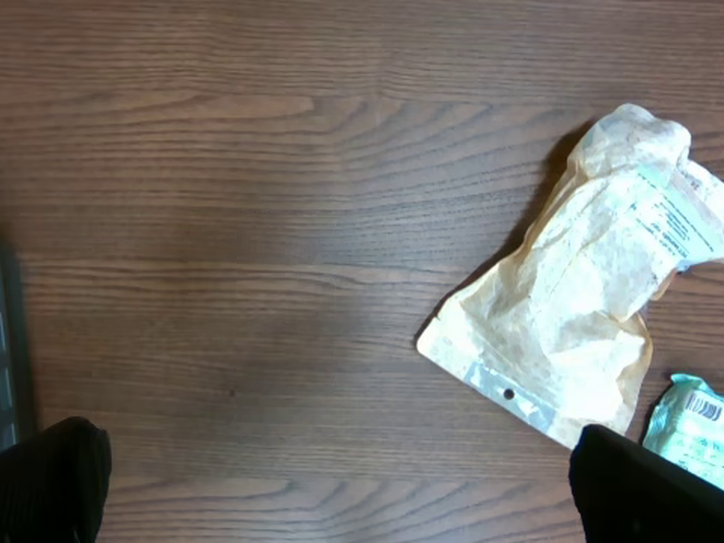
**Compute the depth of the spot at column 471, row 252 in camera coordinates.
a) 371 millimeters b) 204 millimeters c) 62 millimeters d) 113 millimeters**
a

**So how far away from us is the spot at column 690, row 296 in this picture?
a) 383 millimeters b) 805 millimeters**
a

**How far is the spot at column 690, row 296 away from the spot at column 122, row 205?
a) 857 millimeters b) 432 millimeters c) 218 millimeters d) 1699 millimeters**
b

